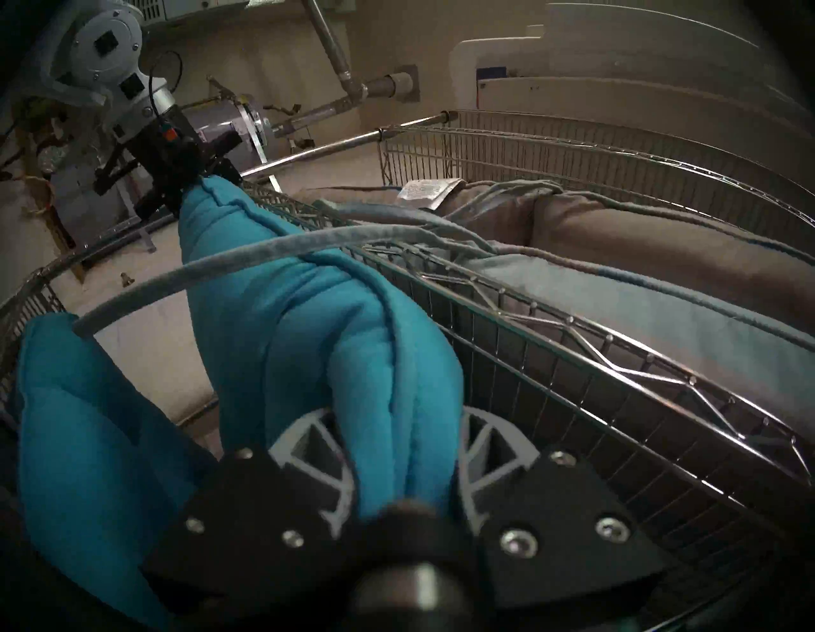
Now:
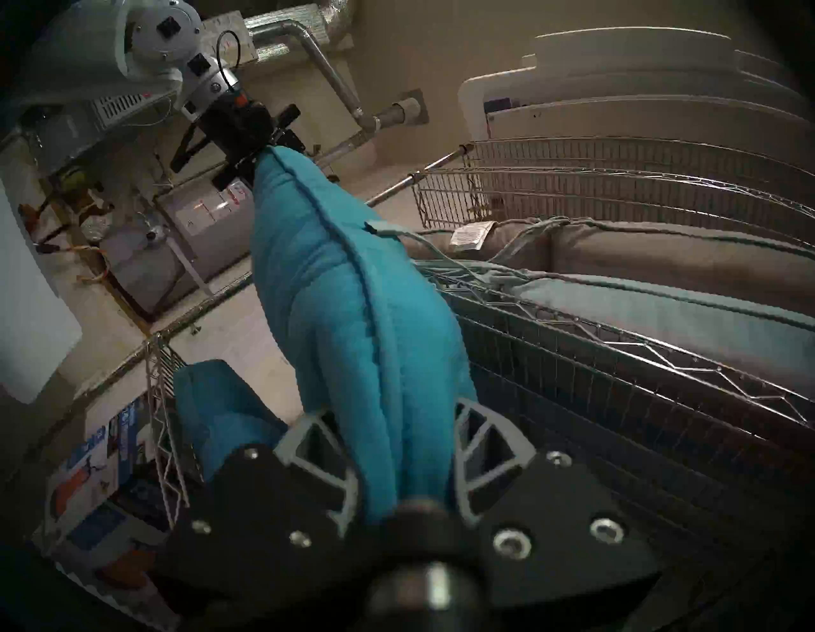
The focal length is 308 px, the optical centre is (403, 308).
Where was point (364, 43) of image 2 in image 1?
[365, 8]
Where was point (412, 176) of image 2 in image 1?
[379, 131]
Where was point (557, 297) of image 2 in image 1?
[536, 282]
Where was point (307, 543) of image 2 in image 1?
on the gripper
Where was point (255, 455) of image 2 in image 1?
on the gripper
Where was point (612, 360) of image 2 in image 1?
[616, 398]
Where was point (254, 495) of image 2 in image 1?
on the gripper
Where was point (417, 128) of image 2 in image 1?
[406, 104]
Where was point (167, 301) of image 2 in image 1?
[106, 246]
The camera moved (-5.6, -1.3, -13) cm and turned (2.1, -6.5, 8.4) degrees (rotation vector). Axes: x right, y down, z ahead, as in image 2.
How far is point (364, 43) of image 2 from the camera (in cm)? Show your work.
Match in image 1: (365, 8)
Lens distortion: too large to triangulate
Estimated depth ~ 237.9 cm
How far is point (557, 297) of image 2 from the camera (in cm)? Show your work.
Match in image 1: (536, 282)
Lens distortion: small
Without the rotation = (536, 282) rotated by (-2.1, 6.5, -8.4) degrees = (574, 269)
Disparity in y = 269 - 297 = -28 px
Pixels from centre = 269 - 308 = -39 px
Depth = (focal length * move down - pixels from centre * move ahead) / disparity = (308 * (-1.3) - (-39) * (-13)) / (-28) = (-400.4 - 507) / (-28) = -907.4 / (-28) = 32.4 cm
